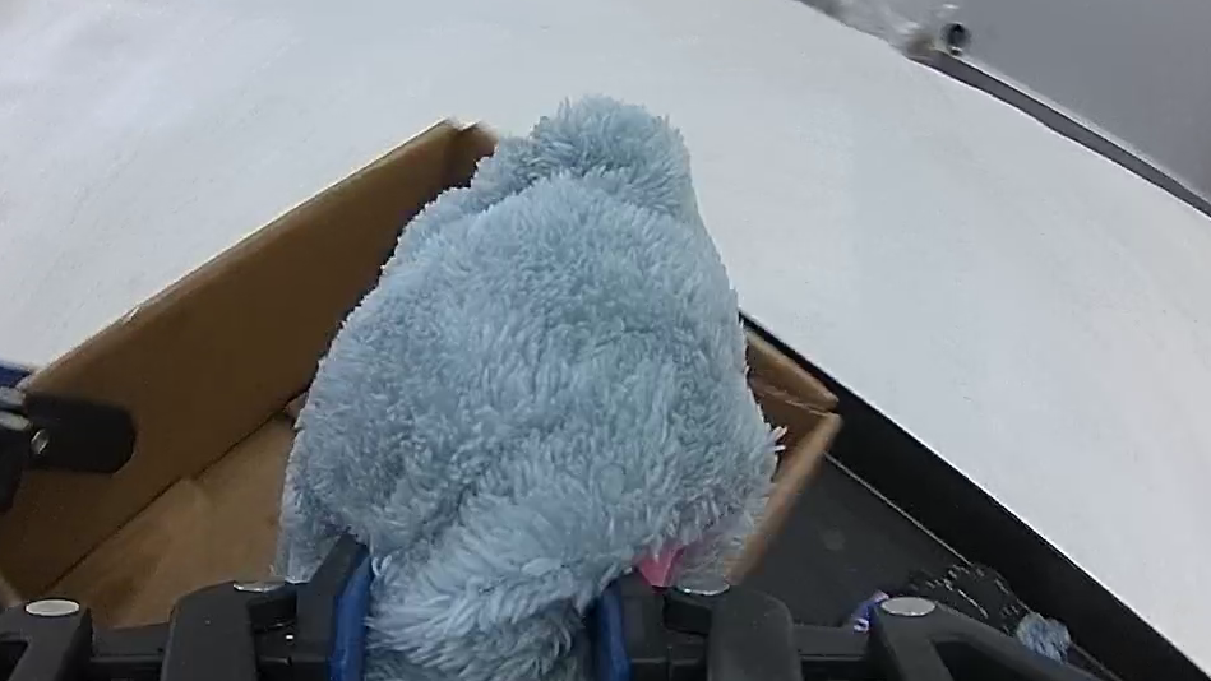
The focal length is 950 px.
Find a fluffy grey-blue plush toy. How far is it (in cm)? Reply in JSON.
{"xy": [532, 415], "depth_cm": 11.5}
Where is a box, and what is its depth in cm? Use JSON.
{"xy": [213, 362], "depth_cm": 25.8}
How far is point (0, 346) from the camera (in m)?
0.329
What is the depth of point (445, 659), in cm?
10.7
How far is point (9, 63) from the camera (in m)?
0.435
